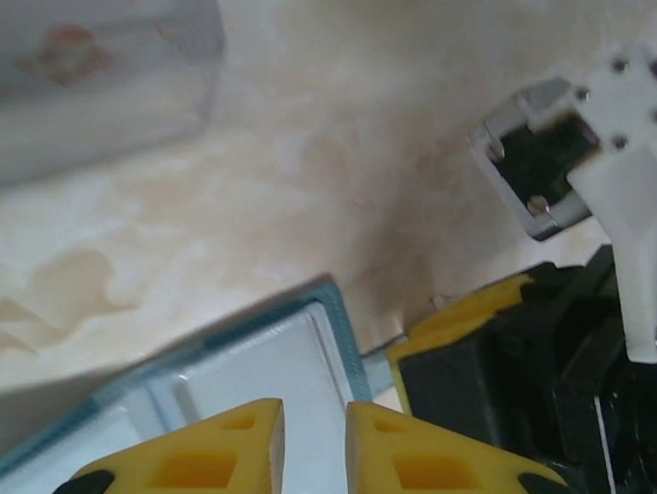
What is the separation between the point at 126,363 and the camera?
0.545 feet

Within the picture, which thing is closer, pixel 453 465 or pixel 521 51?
pixel 453 465

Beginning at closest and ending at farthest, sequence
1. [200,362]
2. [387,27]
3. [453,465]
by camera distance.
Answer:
1. [453,465]
2. [200,362]
3. [387,27]

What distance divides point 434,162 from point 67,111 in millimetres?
146

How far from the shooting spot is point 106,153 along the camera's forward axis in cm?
15.3

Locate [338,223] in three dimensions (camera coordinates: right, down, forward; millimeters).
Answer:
(4, -9, 197)

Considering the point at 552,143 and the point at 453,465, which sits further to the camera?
the point at 552,143

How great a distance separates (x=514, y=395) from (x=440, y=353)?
25 mm

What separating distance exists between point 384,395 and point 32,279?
153 millimetres

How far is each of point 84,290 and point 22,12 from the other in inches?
3.40

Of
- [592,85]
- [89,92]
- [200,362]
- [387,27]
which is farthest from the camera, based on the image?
[387,27]

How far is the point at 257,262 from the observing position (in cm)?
18.3

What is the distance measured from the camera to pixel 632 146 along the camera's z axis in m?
0.11

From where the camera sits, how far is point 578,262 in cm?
27.3

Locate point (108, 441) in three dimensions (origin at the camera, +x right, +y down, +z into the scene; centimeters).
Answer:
(-7.2, 6.3, 15.1)

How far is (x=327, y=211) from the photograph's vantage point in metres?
0.19

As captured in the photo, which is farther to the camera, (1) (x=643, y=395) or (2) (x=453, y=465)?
(1) (x=643, y=395)

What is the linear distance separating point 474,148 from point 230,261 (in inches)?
3.72

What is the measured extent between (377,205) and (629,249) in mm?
102

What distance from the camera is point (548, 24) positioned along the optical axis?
234 millimetres

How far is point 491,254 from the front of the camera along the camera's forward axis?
24.0 centimetres

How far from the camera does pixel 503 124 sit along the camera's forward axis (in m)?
0.13

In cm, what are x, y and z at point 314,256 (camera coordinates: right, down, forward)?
(-0.6, 0.4, 19.4)
